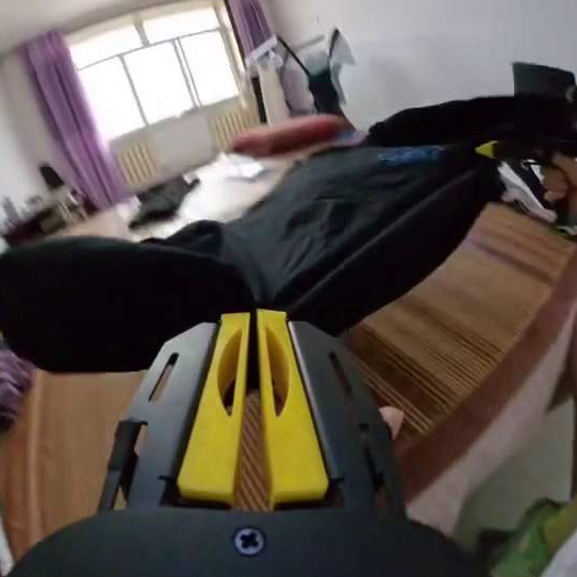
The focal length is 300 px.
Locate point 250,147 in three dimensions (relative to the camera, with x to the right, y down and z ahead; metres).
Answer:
(-0.258, -1.059, 2.114)

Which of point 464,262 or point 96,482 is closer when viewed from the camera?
point 96,482

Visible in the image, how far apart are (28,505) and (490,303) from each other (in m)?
1.29

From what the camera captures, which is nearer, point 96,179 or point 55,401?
point 55,401

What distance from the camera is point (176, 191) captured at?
6.502 feet

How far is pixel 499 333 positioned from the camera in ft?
2.12

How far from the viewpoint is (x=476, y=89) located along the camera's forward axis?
106.12 inches

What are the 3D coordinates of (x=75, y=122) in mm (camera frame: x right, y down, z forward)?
(-3379, -2839, 3732)

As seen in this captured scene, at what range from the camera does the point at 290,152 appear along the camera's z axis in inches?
82.86

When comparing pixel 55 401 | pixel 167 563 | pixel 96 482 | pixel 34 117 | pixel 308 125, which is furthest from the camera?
pixel 34 117

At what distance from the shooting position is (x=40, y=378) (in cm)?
76.4

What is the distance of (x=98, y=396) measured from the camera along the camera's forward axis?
2.260 feet

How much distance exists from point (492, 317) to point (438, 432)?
1.170 ft

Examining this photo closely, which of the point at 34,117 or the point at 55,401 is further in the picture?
the point at 34,117

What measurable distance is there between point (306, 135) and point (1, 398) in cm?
241.2

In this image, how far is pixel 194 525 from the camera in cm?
4.3

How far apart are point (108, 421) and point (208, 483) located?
30.26 inches

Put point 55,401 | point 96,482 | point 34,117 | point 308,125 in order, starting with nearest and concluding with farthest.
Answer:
point 96,482 < point 55,401 < point 308,125 < point 34,117

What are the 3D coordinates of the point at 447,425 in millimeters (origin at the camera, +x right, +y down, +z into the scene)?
(322, 259, 515)

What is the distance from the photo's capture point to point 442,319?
0.72 m

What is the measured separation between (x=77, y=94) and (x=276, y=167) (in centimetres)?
435.1

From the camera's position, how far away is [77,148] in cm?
386.4

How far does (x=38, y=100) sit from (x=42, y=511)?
5.73 meters
